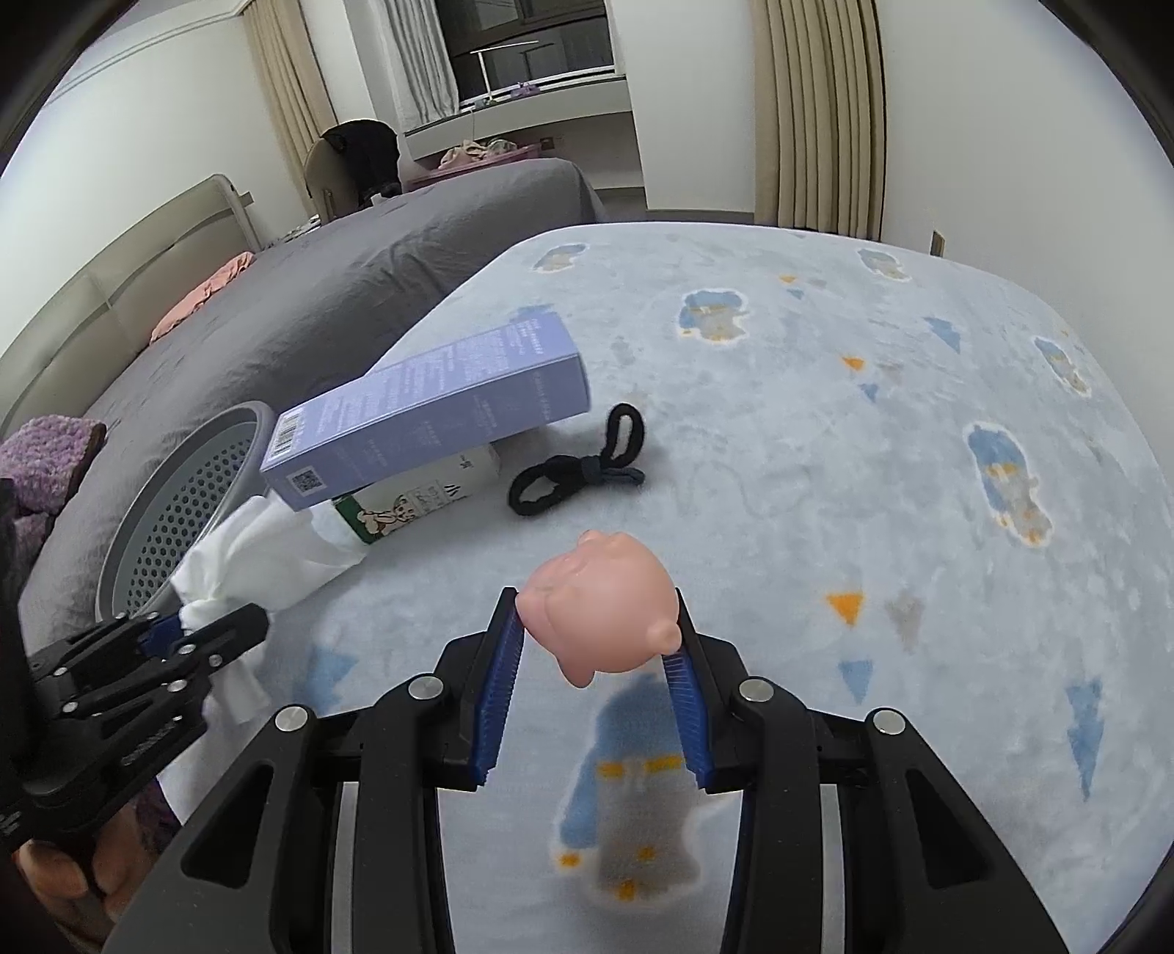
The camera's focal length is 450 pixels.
The real width of the pink pig toy near (599, 610) is roughly three centimetres.
The segment joining the pink pig toy near (599, 610) and the blanket near (917, 477) has a length of nineteen centimetres.
The estimated depth of the blanket near (917, 477) from the camera is eighteen centimetres.
